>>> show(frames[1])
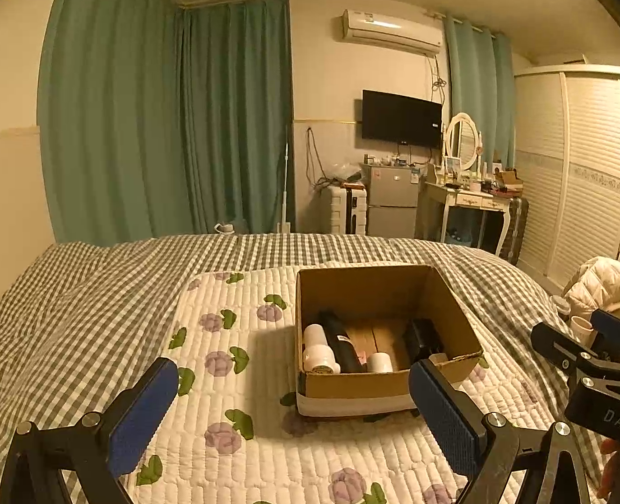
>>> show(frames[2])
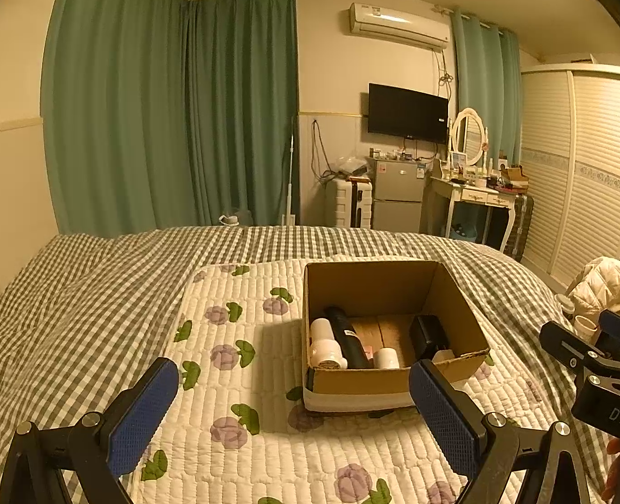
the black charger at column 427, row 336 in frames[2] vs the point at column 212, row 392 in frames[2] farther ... the black charger at column 427, row 336 in frames[2]
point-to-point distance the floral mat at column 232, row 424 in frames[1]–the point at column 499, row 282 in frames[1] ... 56.3 cm
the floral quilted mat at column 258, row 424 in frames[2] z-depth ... 27.3 cm
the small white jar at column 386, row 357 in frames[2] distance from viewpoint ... 34.5 cm
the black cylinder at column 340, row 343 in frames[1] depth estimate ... 37.0 cm
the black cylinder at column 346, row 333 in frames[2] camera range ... 37.3 cm
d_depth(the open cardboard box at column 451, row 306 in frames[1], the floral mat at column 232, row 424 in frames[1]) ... 8.1 cm
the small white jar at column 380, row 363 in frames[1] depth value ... 34.6 cm
